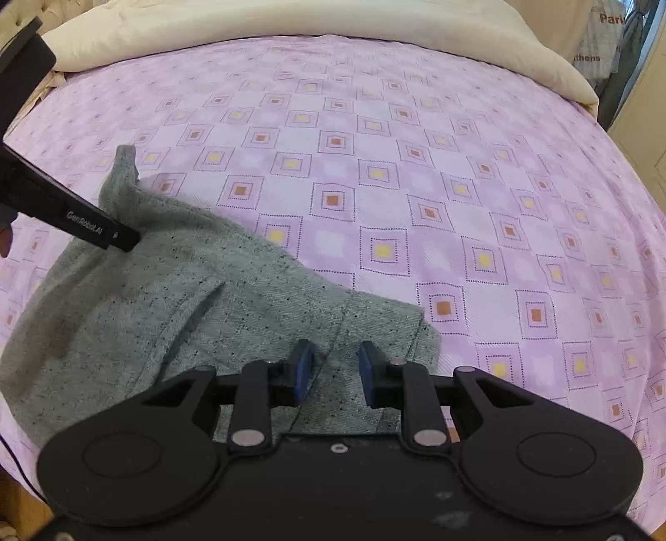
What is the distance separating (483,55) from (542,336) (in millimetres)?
595

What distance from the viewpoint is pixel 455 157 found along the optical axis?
0.963 feet

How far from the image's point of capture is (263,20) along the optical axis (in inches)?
18.37

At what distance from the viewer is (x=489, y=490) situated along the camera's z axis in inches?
1.48

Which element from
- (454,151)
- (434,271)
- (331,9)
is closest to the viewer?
(434,271)

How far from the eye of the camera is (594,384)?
168 millimetres

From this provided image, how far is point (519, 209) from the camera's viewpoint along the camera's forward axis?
25.9 cm

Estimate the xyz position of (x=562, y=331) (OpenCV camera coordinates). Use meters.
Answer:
(0.172, 0.045, 0.192)

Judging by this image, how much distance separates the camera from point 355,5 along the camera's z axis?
0.44m

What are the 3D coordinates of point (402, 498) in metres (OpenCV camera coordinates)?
(0.010, 0.036, 0.040)

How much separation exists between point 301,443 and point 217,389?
0.04 meters

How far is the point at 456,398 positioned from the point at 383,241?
15.6 cm

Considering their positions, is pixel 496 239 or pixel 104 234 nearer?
pixel 104 234

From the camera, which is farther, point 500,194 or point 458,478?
point 500,194

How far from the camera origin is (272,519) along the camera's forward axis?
3.5cm

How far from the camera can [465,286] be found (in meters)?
0.21

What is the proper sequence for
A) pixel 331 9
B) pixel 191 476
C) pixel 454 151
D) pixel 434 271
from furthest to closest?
1. pixel 331 9
2. pixel 454 151
3. pixel 434 271
4. pixel 191 476

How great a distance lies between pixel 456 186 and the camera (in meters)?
0.27

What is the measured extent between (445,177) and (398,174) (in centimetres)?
4.7

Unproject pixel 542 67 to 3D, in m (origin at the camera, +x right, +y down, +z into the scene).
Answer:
(0.444, -0.446, 0.454)

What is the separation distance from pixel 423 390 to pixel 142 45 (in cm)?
84.2

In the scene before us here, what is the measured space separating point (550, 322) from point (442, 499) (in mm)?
214

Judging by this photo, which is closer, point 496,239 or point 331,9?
point 496,239
